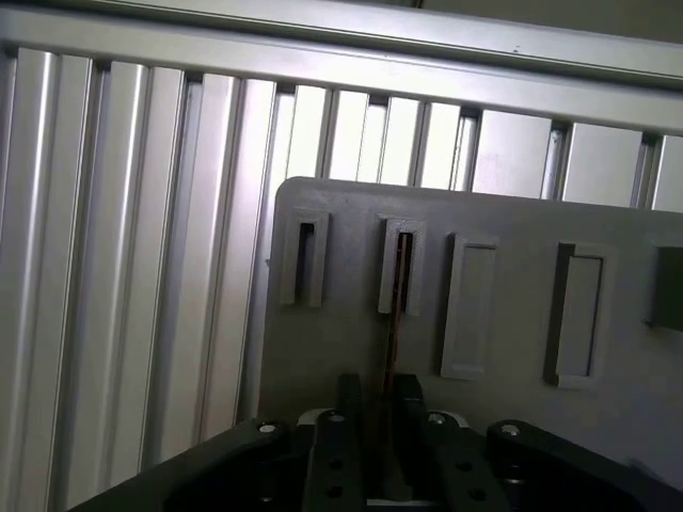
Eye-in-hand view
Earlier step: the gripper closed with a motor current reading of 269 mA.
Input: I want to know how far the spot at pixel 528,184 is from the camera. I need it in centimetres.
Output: 18
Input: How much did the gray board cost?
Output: Can't tell from the photo
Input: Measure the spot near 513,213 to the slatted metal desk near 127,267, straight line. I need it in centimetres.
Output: 16
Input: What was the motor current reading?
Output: 269 mA
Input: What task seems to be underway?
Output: Inserting or removing a thin piece at a slot
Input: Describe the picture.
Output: A black gripper holds a thin upright piece at a slot in a gray board with several raised rectangular frames, resting on a ridged metal surface.
